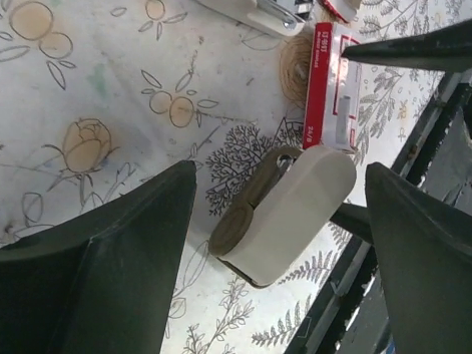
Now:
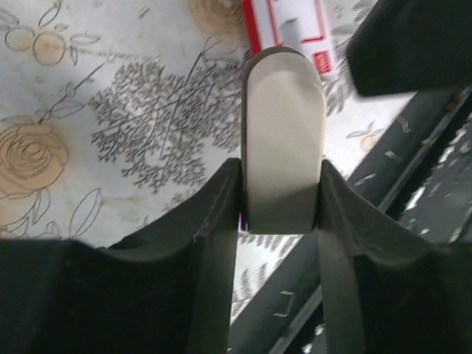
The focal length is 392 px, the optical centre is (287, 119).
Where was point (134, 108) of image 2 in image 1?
[237, 166]
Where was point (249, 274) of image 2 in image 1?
[299, 304]
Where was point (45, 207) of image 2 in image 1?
hidden
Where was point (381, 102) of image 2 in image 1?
[383, 156]
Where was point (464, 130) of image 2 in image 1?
[424, 177]
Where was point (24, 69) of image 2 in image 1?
[161, 131]
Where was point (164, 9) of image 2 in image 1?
[263, 78]
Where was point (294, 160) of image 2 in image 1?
moved
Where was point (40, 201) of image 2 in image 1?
hidden
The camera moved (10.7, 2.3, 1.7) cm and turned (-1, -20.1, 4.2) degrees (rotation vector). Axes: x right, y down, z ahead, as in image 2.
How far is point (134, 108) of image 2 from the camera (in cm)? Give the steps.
Same point in image 1: (237, 166)
Lens distortion: small
Corrected for the turn = (237, 166) rotated by (1, 20.1, -4.2) degrees = (380, 158)
Disparity in x = 380 - 134 = 246 px
Pixels from centre = 380 - 287 = 93 px
Depth = (focal length × move right - pixels from centre × move ahead) / disparity = (392 × 10.7 - 93 × 1.7) / 246 = (4194.4 - 158.1) / 246 = 4036.3 / 246 = 16.4 cm
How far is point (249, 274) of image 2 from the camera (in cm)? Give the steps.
Same point in image 1: (299, 304)
Lens distortion: small
Corrected for the turn = (299, 304) rotated by (1, 20.1, -4.2) degrees = (458, 304)
Disparity in x = 458 - 249 = 209 px
Pixels from centre = 458 - 287 = 171 px
Depth = (focal length × move right - pixels from centre × move ahead) / disparity = (392 × 10.7 - 171 × 1.7) / 209 = (4194.4 - 290.7) / 209 = 3903.7 / 209 = 18.7 cm
